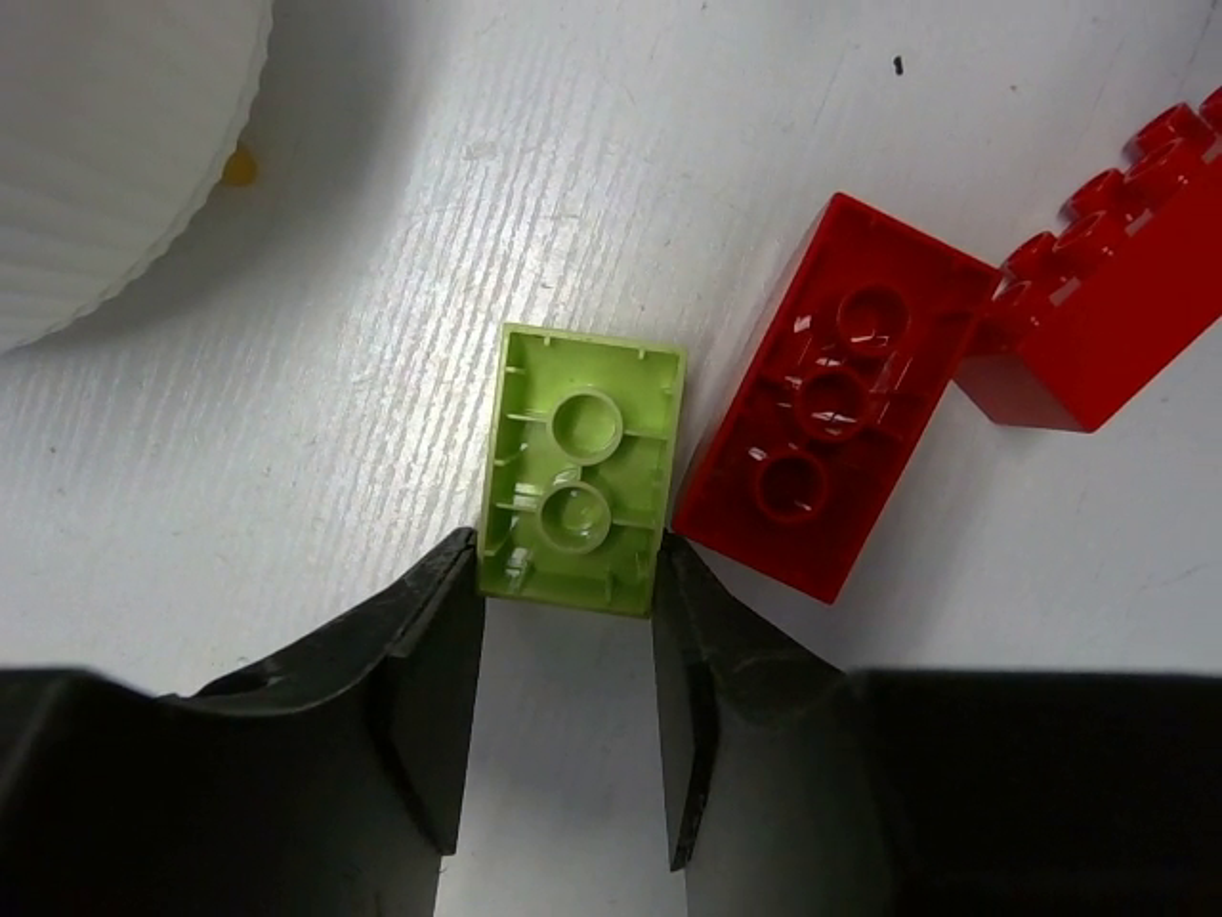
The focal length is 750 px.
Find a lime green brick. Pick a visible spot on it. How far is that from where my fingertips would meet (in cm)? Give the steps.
Where the fingertips would meet: at (569, 550), depth ≈ 14.9 cm
Lime green brick: at (583, 470), depth ≈ 13.3 cm
Forward = object depth - fingertip depth = 13.3 - 14.9 = -1.6 cm
Right of the fingertips ≈ 0.3 cm
Down from the fingertips ≈ -1.6 cm
Distance = sqrt(forward^2 + right^2 + down^2) = sqrt((-1.6)^2 + 0.3^2 + (-1.6)^2) = 2.3 cm
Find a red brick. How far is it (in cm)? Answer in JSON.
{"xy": [831, 421], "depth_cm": 13.0}
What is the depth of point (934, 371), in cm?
12.8
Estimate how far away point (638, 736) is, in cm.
15.8
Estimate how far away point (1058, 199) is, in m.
0.144
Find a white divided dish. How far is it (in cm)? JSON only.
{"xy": [94, 153], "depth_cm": 9.8}
